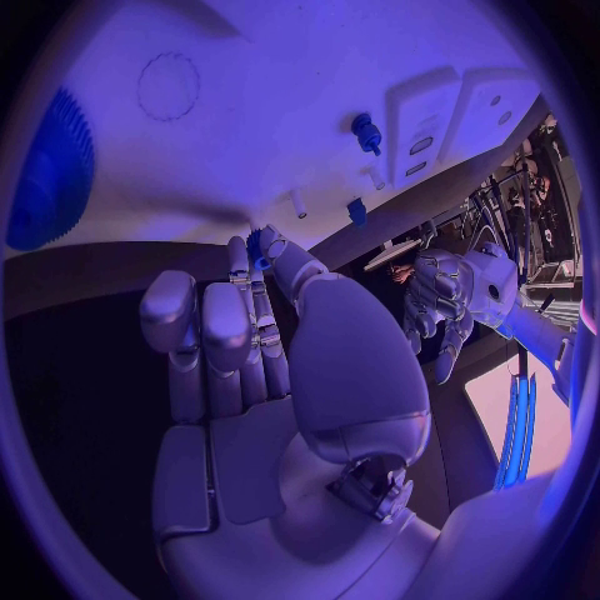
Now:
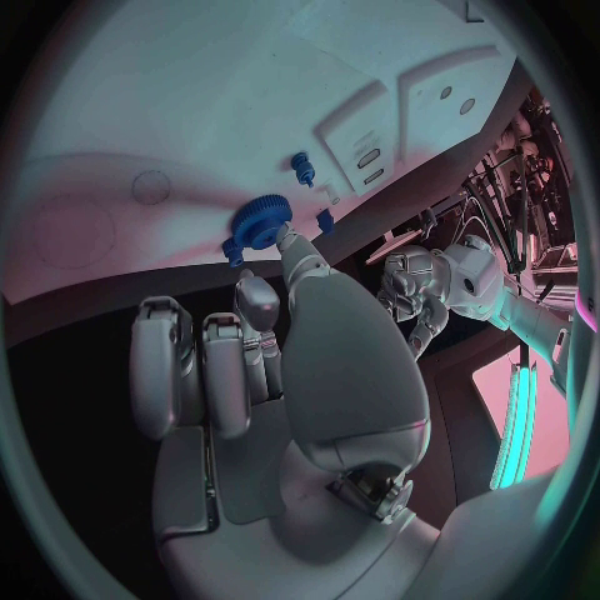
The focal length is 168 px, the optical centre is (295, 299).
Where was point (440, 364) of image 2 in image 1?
[433, 374]
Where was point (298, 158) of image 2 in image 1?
[362, 119]
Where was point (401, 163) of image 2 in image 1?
[438, 161]
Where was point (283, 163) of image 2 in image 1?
[345, 121]
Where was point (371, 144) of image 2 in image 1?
[429, 130]
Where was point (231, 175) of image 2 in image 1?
[285, 111]
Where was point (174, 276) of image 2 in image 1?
[173, 258]
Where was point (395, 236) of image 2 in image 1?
[394, 245]
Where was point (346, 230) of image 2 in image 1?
[364, 229]
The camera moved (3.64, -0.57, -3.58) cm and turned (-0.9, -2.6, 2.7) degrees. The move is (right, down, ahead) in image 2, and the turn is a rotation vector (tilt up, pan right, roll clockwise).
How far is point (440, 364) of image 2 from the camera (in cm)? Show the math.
Same point in image 1: (433, 374)
Lens distortion: too large to triangulate
Depth by eye: about 189.5 cm
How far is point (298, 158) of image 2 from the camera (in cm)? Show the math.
Same point in image 1: (362, 119)
Lens distortion: too large to triangulate
Depth by eye: about 10.4 cm
